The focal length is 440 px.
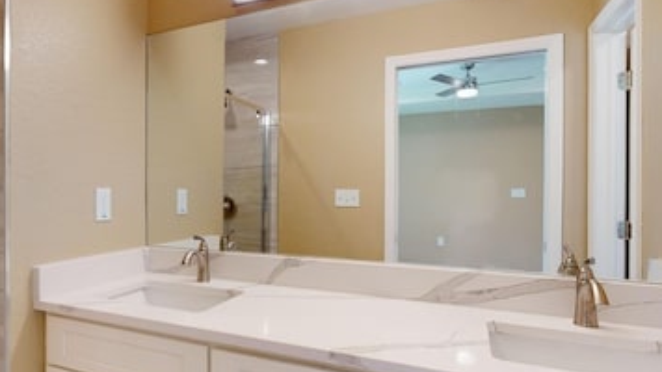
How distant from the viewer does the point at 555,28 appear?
1494mm

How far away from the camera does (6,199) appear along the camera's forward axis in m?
1.13

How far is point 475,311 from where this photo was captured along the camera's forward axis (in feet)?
4.64

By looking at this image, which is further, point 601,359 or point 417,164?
point 417,164

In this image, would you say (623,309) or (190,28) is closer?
(623,309)

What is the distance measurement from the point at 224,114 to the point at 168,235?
1.87 ft

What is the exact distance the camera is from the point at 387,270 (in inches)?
61.0

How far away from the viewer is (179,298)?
1534mm

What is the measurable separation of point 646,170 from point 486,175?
378 millimetres

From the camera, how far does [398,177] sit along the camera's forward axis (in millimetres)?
1599

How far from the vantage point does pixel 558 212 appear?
1475mm

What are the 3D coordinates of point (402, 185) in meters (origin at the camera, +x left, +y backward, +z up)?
(-0.22, -1.59, 0.00)

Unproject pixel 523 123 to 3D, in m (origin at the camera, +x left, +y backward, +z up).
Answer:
(-0.54, -1.50, 0.19)

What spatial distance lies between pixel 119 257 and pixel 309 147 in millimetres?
852

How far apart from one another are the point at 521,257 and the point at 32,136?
1551 millimetres

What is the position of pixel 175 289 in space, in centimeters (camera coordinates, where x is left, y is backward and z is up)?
(58, -153, -39)

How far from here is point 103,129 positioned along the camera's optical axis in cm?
151

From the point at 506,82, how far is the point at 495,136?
0.17m

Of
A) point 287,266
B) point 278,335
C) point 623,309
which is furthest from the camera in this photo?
point 287,266

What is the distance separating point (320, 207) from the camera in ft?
5.44

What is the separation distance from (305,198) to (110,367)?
0.89m

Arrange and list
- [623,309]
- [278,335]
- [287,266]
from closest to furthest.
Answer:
[278,335] → [623,309] → [287,266]

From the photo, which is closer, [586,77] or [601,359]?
[601,359]
